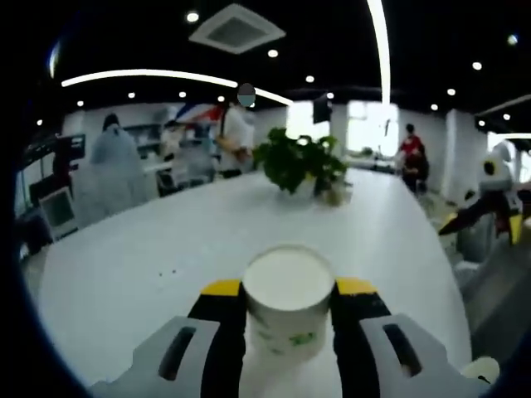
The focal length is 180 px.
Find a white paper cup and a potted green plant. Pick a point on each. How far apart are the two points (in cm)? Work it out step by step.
White paper cup: at (288, 309), depth ≈ 7.3 cm
Potted green plant: at (297, 162), depth ≈ 61.5 cm
Gap across the image ≈ 20.1 cm
Depth gap = 61.5 − 7.3 = 54.2 cm
Straight-line distance = √(gap across the image² + depth gap²) = √(20.1² + 54.2²) = 57.8 cm
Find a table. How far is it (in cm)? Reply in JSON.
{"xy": [148, 249], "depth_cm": 36.3}
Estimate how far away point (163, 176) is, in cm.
212.2
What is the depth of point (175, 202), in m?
0.708
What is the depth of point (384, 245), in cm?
41.2
